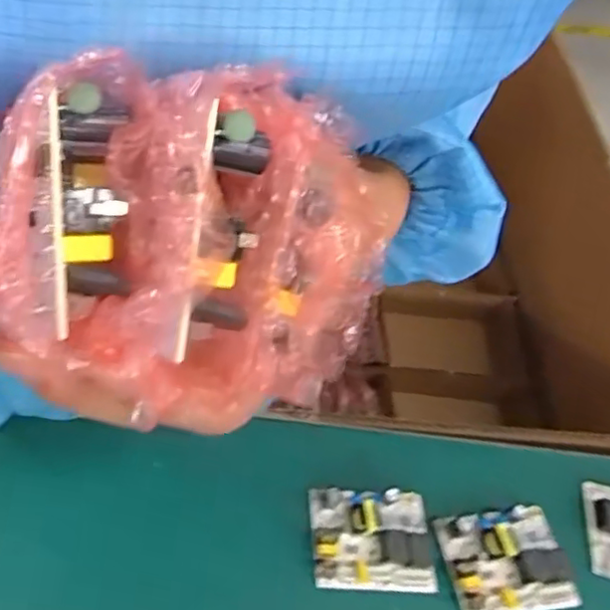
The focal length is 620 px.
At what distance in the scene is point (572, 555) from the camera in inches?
20.42

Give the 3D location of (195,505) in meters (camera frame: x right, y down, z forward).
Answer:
(-0.100, 0.165, 0.536)

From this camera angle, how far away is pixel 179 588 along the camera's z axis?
1.705 ft

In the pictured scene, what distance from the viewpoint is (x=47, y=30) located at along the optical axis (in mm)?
154

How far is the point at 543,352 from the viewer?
0.85 metres

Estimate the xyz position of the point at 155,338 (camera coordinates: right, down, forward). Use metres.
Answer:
(-0.036, 0.007, 0.140)

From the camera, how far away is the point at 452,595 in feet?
1.58

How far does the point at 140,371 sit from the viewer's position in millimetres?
140

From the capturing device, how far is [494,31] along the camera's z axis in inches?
7.50

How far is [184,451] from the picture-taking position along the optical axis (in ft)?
1.79

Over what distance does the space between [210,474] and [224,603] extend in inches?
3.72

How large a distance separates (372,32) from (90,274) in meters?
0.11

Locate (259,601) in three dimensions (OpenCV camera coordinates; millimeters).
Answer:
(-44, 223, 508)

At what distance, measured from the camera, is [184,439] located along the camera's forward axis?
0.55 metres
